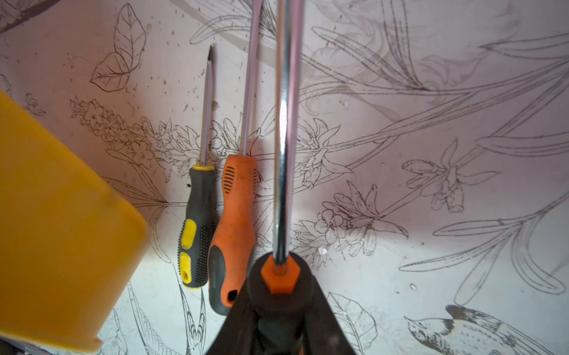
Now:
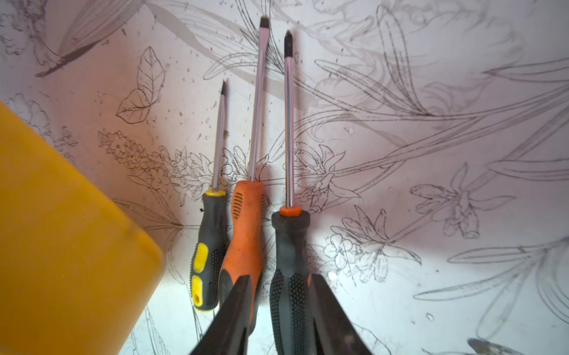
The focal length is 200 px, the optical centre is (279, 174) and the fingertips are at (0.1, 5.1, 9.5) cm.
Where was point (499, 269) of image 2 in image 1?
[479, 240]
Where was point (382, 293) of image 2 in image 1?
[369, 266]
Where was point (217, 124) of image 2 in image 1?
[204, 94]
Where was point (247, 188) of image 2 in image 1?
[239, 161]
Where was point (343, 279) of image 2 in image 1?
[332, 254]
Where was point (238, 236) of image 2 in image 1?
[229, 211]
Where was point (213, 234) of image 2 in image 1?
[202, 210]
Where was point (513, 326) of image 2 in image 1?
[487, 292]
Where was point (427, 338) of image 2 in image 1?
[409, 306]
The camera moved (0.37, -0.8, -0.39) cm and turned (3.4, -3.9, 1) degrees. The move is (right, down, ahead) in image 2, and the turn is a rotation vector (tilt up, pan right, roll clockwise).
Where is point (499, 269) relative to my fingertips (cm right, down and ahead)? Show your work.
Match in image 1: (479, 240)
Lens distortion: small
Without the rotation = (479, 240) rotated by (-3.4, 3.9, -1) degrees = (515, 255)
Disparity in x = 515 - 499 = 16 px
Pixels from centre = 515 - 279 = 236 px
Depth = (focal length * move right - pixels from centre * move ahead) / disparity = (200 * 0.37 - 236 * (-0.39)) / 16 = (74 - (-92.04)) / 16 = 166.04 / 16 = 10.4 cm
Right of the camera ~ 11.5 cm
Down from the camera ~ 4.6 cm
From the fingertips = (right, down, depth) - fingertips = (11.5, 4.6, 10.4) - (0.1, 5.1, 9.5) = (11.4, -0.5, 0.9) cm
Between the fingers? no
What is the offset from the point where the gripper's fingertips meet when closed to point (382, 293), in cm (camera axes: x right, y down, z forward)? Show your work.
Match in image 1: (369, 266)
Lens distortion: small, but non-square pixels can throw off triangulation
Depth by eye ~ 12.9 cm
Right of the camera ~ 6.6 cm
Down from the camera ~ 7.2 cm
From the fingertips = (right, down, depth) - fingertips = (6.6, 7.2, 12.9) - (0.1, 5.1, 9.5) = (6.5, 2.1, 3.4) cm
Between the fingers? no
